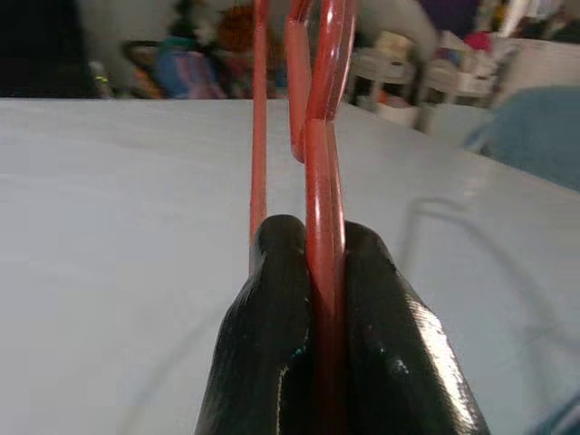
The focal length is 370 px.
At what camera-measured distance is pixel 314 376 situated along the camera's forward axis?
0.060 metres

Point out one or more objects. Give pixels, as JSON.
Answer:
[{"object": "red hanger", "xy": [325, 227]}]

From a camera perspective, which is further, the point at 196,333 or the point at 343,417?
the point at 196,333

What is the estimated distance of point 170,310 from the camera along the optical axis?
236 millimetres

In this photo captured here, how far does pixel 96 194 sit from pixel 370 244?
356mm

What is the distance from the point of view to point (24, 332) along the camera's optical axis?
209 millimetres

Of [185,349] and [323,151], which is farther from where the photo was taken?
[185,349]

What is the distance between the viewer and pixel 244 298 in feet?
0.218

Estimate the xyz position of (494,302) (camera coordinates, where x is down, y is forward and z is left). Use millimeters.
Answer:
(64, 275, -150)

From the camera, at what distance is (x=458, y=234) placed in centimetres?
36.2

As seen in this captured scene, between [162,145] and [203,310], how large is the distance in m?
0.333

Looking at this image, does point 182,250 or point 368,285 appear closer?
point 368,285

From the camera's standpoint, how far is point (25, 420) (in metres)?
0.168

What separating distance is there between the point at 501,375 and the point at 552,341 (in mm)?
59

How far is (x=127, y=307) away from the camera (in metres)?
0.234

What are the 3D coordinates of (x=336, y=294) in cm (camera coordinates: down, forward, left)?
(1.5, 7.0, -0.8)

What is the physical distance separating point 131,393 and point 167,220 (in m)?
0.174

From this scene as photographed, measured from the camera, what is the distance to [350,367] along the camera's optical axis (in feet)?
0.205
